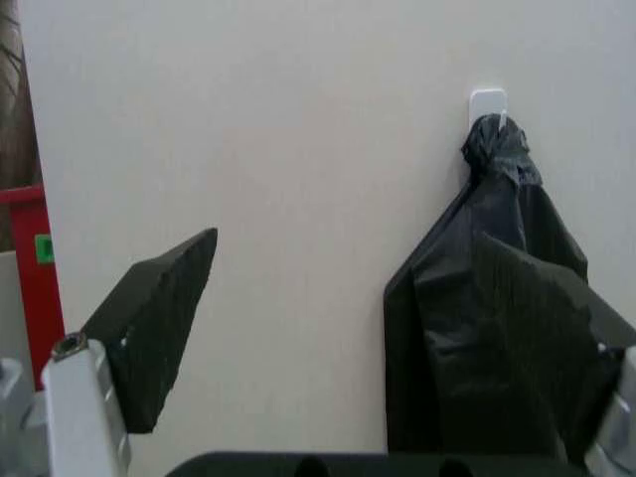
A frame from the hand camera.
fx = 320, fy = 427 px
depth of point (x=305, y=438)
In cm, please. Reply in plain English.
I'd estimate 48.1cm.
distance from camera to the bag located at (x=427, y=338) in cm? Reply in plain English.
Looks like 44.5cm.
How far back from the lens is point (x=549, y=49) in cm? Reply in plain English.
The depth is 43.6cm.
